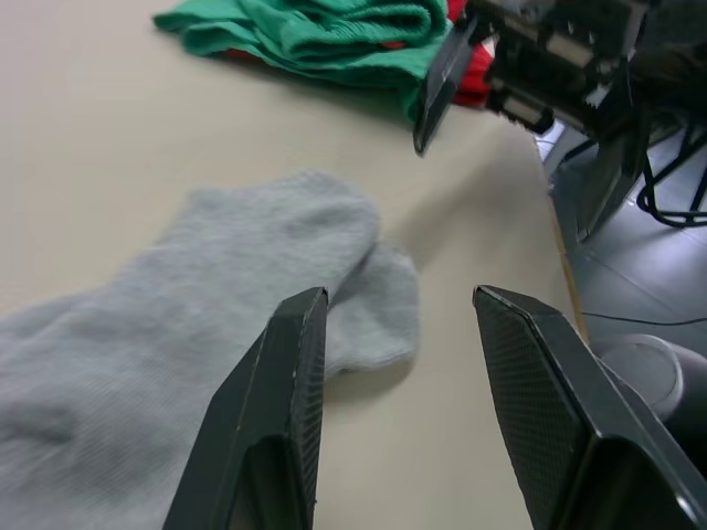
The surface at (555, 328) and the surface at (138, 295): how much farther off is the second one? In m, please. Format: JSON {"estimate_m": 0.093}
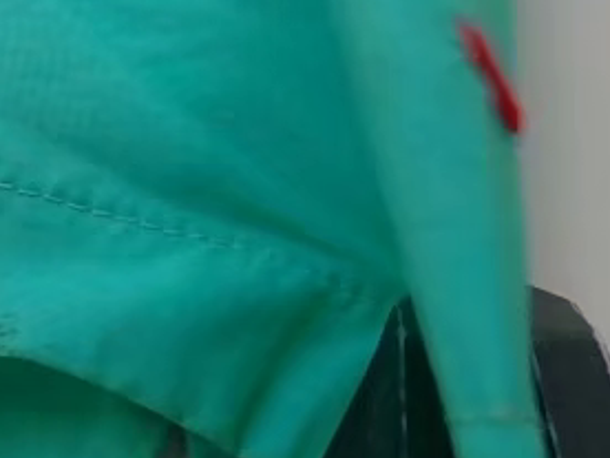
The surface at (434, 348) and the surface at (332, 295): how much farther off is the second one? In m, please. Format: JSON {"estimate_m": 0.032}
